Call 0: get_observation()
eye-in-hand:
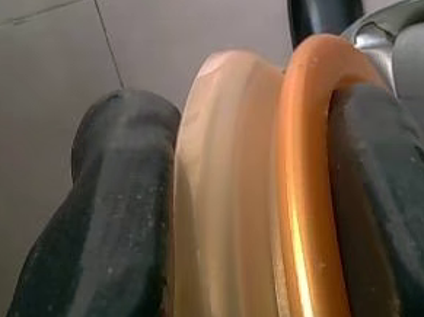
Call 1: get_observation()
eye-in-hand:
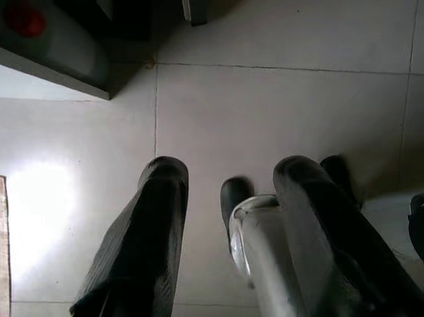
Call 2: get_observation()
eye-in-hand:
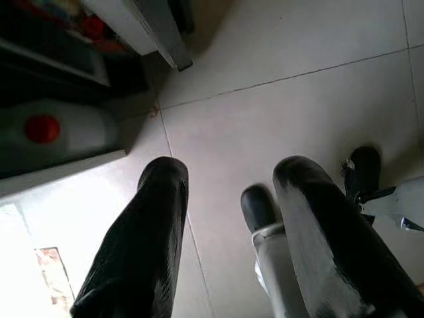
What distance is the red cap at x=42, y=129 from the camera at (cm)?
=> 43.1
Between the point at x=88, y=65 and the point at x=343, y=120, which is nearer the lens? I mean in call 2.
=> point at x=88, y=65
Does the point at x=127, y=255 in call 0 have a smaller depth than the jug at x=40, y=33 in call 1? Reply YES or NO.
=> YES
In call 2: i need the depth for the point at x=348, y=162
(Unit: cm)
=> 65.1
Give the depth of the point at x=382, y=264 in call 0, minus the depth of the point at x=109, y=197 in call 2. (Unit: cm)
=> -64.8
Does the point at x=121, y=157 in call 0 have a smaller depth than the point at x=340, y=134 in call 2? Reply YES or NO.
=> YES
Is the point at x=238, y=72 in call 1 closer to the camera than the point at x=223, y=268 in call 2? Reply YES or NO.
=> YES
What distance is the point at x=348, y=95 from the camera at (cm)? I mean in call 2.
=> 64.9
